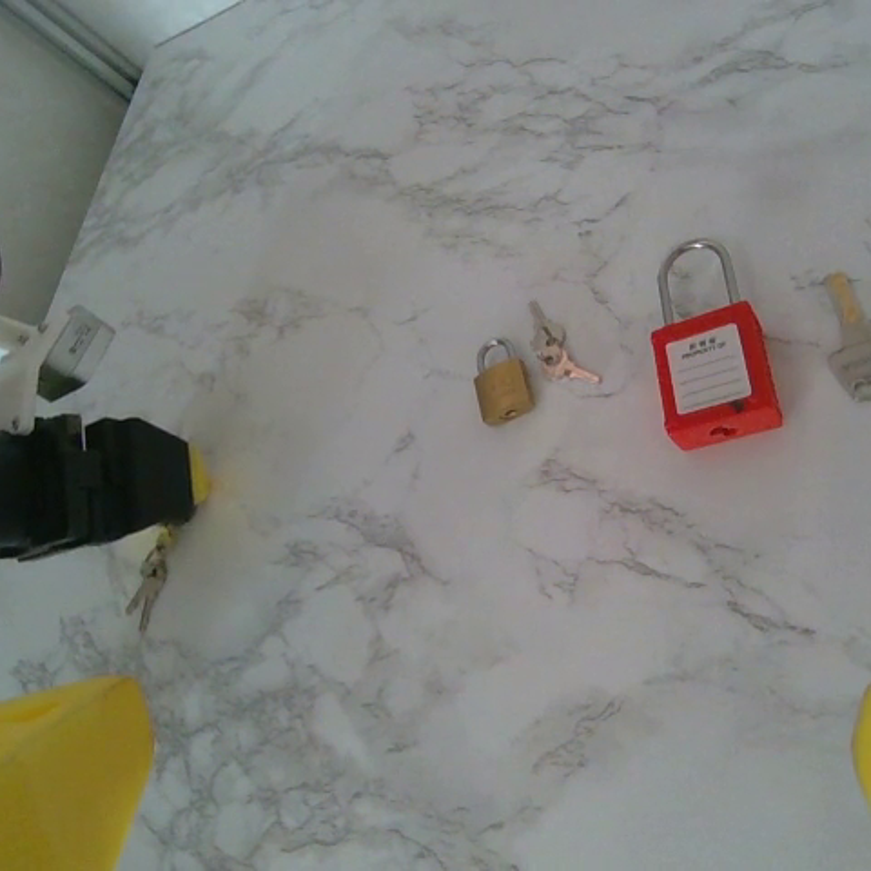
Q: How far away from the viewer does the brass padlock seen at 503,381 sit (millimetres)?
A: 323
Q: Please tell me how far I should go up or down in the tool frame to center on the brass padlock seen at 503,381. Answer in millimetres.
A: 38 down
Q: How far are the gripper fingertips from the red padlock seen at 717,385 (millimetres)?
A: 190
